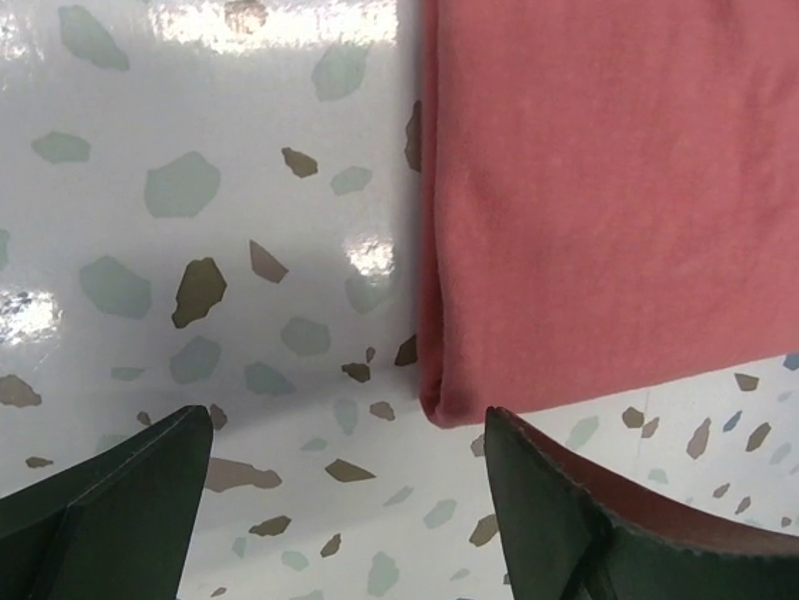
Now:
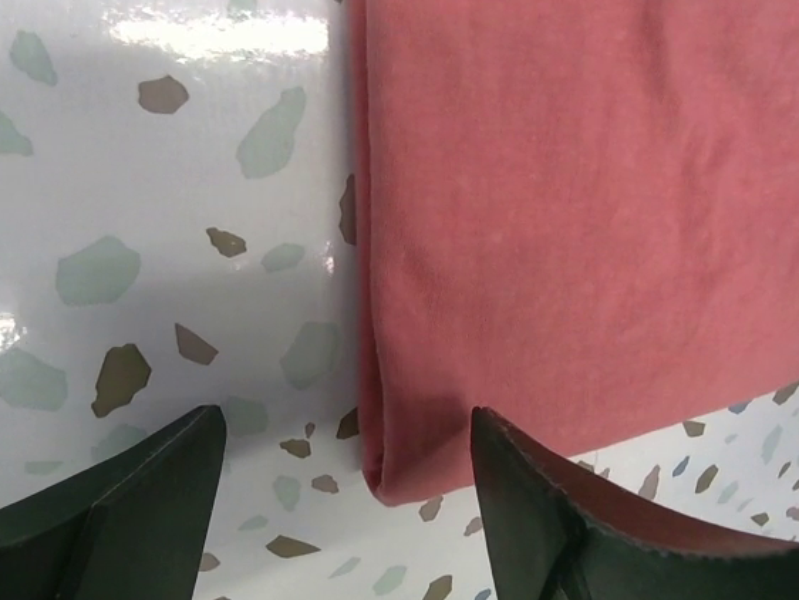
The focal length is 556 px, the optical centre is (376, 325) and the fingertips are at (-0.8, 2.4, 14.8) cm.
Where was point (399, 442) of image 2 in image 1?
[458, 365]
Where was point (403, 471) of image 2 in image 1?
[459, 396]
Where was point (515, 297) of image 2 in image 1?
[573, 223]
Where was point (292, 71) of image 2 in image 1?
[363, 2]
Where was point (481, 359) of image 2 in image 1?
[539, 283]
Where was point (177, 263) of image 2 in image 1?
[253, 181]
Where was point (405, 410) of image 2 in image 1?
[465, 332]
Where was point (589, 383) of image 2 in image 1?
[643, 315]
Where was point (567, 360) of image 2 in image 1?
[623, 290]
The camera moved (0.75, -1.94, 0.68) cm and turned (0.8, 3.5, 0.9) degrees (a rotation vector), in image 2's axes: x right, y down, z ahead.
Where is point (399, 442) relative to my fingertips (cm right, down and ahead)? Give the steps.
Match in image 1: (458, 365)
Lens distortion: small
Without the rotation = (458, 365) rotated by (-0.8, -3.5, -0.9) degrees = (424, 371)
Disparity in y = 371 - 442 = -71 px
Pixels from centre = 371 - 325 = 46 px
Depth = (focal length × move down - pixels from centre × move ahead) / disparity = (556 × (-1.94) - 46 × 0.68) / (-71) = (-1078.64 - 31.28) / (-71) = -1109.92 / (-71) = 15.6 cm
Right of the camera = (x - centre x) × depth / focal length = (399 - 376) × 15.6 / 556 = 0.6 cm
Down from the camera = (y - centre y) × depth / focal length = (442 - 325) × 15.6 / 556 = 3.3 cm
From the fingertips = (right, down, depth) - fingertips = (0.6, 3.3, 15.6) - (-0.8, 2.4, 14.8) = (1.4, 0.9, 0.8) cm
Between the fingers? maybe
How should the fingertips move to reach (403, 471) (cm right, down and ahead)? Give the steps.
Match in image 1: (459, 396)
Lens distortion: small
Without the rotation = (459, 396) rotated by (-0.8, -3.5, -0.9) degrees = (426, 402)
Disparity in y = 402 - 471 = -69 px
Pixels from centre = 402 - 325 = 77 px
Depth = (focal length × move down - pixels from centre × move ahead) / disparity = (556 × (-1.94) - 77 × 0.68) / (-69) = (-1078.64 - 52.36) / (-69) = -1131 / (-69) = 16.4 cm
Right of the camera = (x - centre x) × depth / focal length = (403 - 376) × 16.4 / 556 = 0.8 cm
Down from the camera = (y - centre y) × depth / focal length = (471 - 325) × 16.4 / 556 = 4.3 cm
From the fingertips = (right, down, depth) - fingertips = (0.8, 4.3, 16.4) - (-0.8, 2.4, 14.8) = (1.6, 1.9, 1.6) cm
Between the fingers? no
